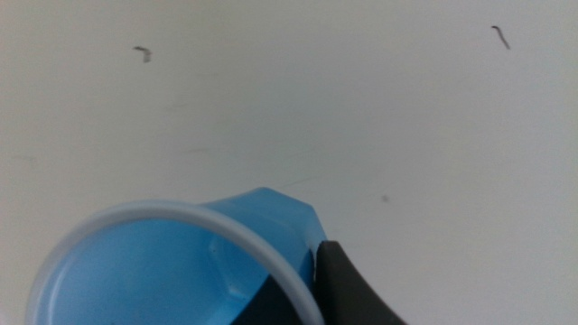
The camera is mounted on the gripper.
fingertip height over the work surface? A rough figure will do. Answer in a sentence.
The tips are 14 centimetres up.

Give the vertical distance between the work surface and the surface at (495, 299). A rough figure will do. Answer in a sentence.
Its height is 0 centimetres.

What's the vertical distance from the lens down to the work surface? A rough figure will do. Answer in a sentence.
It's 26 centimetres up.

